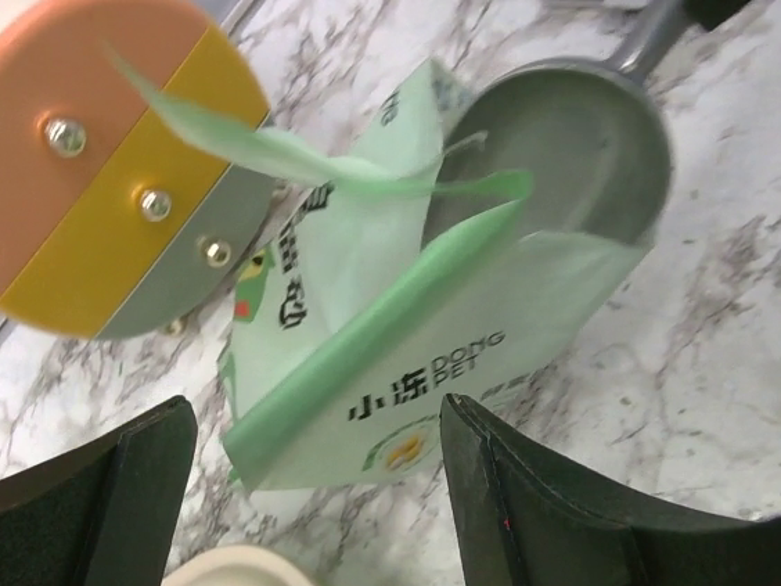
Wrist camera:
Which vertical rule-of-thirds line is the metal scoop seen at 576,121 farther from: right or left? left
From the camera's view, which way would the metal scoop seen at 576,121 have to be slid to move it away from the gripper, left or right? right
